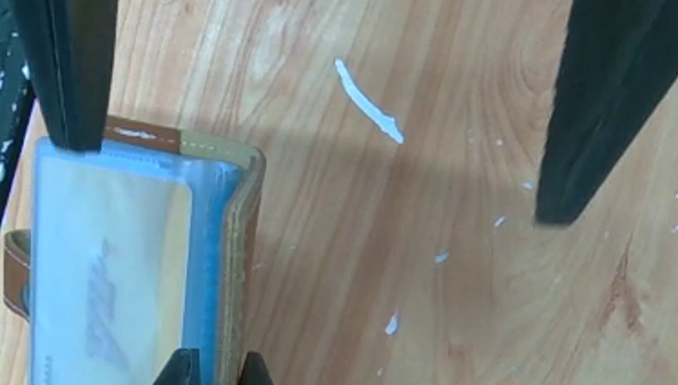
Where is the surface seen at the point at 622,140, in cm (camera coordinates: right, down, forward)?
(3.8, -0.7, 11.0)

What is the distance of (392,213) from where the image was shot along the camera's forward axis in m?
0.253

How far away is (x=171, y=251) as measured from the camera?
0.181m

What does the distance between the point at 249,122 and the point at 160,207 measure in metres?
0.082

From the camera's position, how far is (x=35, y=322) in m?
0.204

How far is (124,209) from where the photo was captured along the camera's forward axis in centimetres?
18.6

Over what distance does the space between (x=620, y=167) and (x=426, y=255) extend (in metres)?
0.064

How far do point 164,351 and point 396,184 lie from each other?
3.97 inches

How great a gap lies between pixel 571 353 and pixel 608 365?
0.011 metres

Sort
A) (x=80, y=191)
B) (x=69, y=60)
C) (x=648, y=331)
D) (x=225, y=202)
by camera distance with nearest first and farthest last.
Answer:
(x=69, y=60), (x=225, y=202), (x=80, y=191), (x=648, y=331)

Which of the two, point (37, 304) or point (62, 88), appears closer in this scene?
point (62, 88)

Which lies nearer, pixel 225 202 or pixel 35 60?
pixel 35 60

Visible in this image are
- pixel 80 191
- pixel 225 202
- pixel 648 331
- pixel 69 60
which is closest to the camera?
pixel 69 60

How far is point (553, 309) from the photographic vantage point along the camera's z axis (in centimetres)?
24.8

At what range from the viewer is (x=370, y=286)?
0.251 m

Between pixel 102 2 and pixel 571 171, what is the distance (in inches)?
2.86

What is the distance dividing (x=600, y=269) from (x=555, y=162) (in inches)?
5.44

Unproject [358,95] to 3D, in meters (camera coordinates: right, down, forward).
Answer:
(0.005, -0.031, 0.258)

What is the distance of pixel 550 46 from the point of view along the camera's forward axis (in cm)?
25.7

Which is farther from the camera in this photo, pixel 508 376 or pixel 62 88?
pixel 508 376

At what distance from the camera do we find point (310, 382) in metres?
0.249

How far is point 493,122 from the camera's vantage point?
25.5cm

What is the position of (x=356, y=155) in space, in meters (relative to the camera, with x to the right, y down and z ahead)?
(0.005, -0.012, 0.256)
